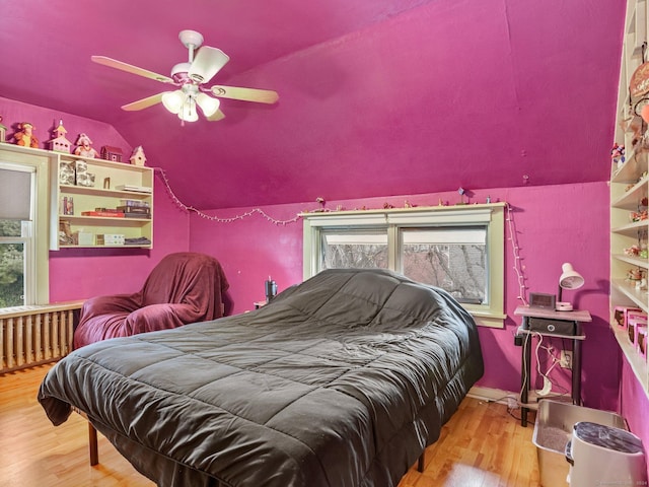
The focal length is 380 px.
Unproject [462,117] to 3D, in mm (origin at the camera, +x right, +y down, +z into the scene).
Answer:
(930, -848, 2537)

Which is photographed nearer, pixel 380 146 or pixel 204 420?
pixel 204 420

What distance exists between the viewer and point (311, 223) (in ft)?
12.6

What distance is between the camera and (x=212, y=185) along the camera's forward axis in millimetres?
4277

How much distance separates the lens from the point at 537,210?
279cm

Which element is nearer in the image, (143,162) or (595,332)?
(595,332)

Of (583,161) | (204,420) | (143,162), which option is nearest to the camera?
(204,420)

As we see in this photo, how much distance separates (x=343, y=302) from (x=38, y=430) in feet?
6.92

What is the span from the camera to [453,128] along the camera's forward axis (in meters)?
2.63

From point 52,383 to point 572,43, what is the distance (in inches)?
124

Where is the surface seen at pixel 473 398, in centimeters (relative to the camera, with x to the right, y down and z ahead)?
(117, 122, 297)

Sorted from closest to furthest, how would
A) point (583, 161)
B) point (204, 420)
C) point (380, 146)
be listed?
1. point (204, 420)
2. point (583, 161)
3. point (380, 146)

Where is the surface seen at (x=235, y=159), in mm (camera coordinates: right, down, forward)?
(-877, -826, 3730)

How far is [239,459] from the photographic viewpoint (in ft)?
3.63

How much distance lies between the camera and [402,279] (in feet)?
9.52

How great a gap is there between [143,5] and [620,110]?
9.05 ft

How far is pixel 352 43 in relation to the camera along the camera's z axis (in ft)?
7.60

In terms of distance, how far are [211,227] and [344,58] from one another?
3000mm

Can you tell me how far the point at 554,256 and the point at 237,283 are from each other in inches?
130

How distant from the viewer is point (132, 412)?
1456 mm

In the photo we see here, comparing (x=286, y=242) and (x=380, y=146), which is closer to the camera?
(x=380, y=146)

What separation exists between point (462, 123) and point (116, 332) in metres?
3.13

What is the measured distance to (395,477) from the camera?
1398 millimetres
